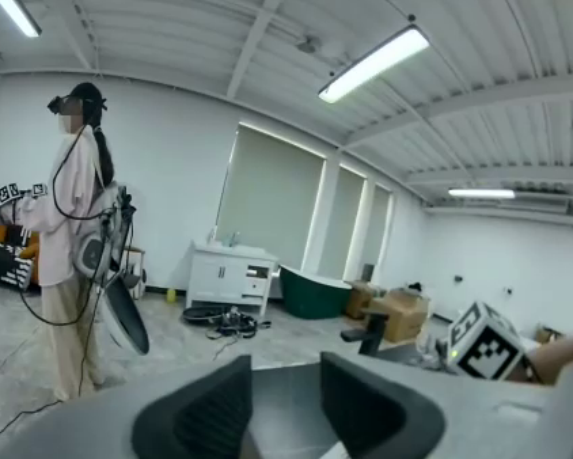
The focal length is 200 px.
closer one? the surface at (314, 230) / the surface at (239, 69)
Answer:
The surface at (239, 69).
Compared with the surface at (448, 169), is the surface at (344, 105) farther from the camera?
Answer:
No.
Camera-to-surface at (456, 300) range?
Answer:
3.50 meters.
